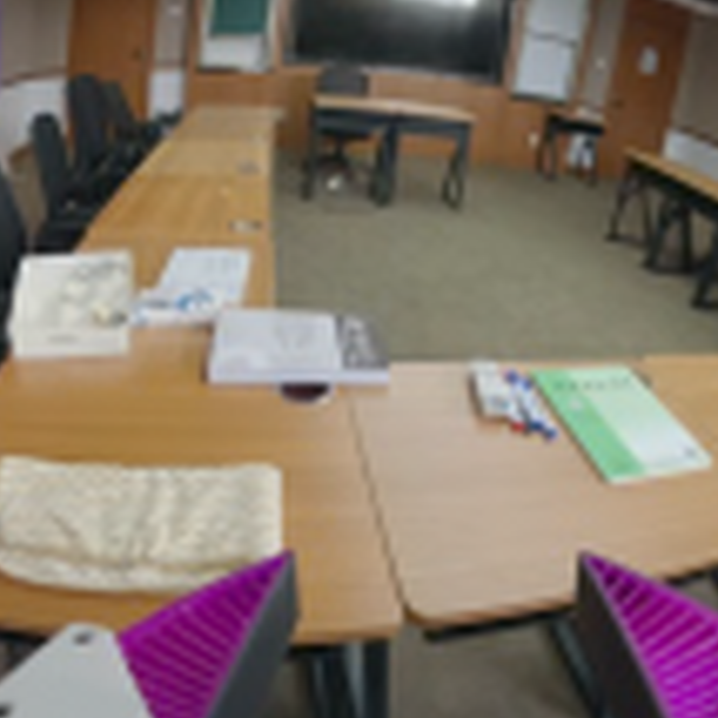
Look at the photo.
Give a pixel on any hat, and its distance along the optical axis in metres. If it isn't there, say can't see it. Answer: can't see it
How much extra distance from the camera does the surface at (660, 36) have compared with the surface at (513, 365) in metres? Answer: Estimated 4.77 metres.
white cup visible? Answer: no
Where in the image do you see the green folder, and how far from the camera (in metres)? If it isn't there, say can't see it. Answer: (627, 426), 0.85 metres
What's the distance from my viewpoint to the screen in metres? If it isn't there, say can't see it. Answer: I'd estimate 5.17 metres.
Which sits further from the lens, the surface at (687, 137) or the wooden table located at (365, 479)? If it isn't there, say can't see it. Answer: My answer is the surface at (687, 137).
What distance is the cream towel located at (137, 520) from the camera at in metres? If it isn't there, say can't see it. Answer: Looks like 0.60 metres.
